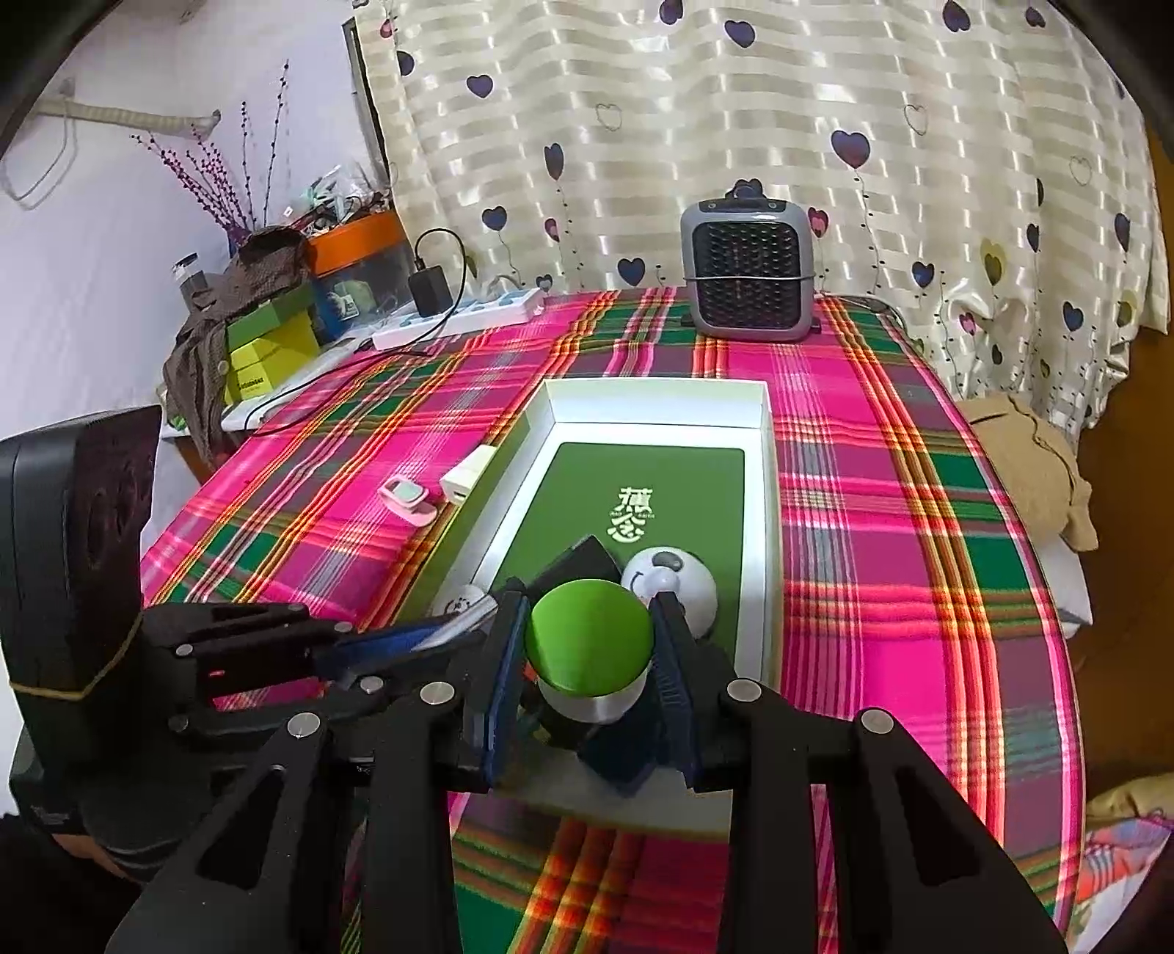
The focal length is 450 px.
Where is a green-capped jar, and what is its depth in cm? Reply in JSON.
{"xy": [591, 646], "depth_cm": 10.7}
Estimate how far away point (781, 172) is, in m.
0.486
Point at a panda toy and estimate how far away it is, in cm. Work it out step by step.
Position in the image: (672, 579)
Edge pixels: (633, 555), (717, 610)
Size in pixels = √((717 - 633)² + (610 - 555)²) = 100 px
True size ≈ 4.2 cm
Distance from the camera = focal length × true size / size in pixels = 450 × 4.2 / 100 = 18.9 cm
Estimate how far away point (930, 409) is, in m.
0.261
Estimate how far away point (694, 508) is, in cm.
23.2
